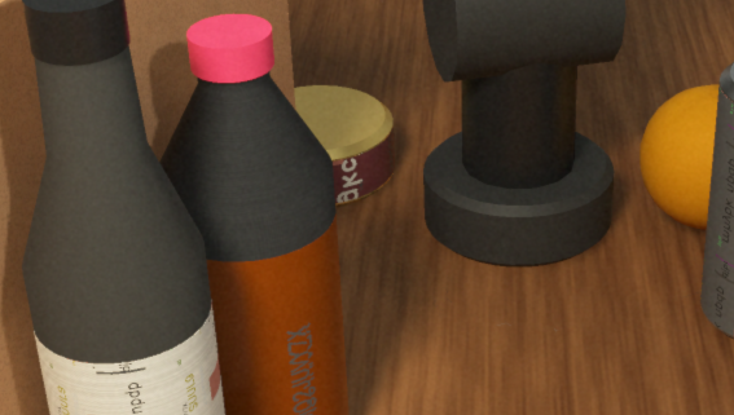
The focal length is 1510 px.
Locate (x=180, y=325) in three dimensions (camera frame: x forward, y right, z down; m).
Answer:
(0.492, -0.061, 0.038)

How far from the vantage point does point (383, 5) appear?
3.354ft

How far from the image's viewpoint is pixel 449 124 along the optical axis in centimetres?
86.9

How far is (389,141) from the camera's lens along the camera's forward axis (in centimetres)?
79.8

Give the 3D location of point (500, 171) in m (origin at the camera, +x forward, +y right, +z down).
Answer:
(0.730, 0.065, -0.018)

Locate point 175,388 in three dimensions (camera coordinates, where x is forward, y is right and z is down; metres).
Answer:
(0.501, -0.064, 0.060)

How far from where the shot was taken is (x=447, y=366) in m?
0.67

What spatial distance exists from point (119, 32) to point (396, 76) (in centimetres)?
48.2

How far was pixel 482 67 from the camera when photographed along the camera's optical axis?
692mm

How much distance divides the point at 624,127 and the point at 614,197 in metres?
0.08

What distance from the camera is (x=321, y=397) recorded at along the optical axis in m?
0.59

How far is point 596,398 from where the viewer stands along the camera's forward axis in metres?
0.64

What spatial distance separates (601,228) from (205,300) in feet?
0.97

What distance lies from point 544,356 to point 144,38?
236 mm

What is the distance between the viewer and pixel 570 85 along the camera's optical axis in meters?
0.72

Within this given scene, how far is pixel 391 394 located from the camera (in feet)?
2.14
